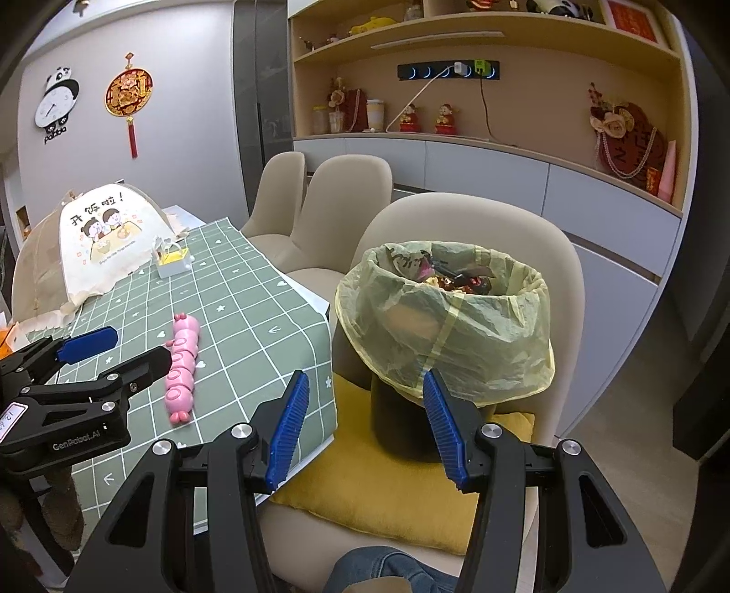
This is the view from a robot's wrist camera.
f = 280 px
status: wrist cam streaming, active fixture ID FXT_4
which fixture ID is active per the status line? The active fixture ID is FXT_4.
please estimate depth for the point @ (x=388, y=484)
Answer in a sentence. The point @ (x=388, y=484) is at a depth of 14 in.
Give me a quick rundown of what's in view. A dining area with a table under a green checked cloth, several beige chairs and a built-in shelf unit along the wall. A trash bin with a pale yellow liner sits on the nearest chair, on a yellow cushion, and a pink segmented toy lies on the table. Black gripper fingers with blue pads are in the foreground.
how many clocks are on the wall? There is one clock on the wall.
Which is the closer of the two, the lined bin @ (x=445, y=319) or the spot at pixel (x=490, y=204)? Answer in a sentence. Weighing the lined bin @ (x=445, y=319) against the spot at pixel (x=490, y=204) for camera distance, the nearer is the lined bin @ (x=445, y=319).
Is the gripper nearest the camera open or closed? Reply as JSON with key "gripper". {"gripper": "open"}
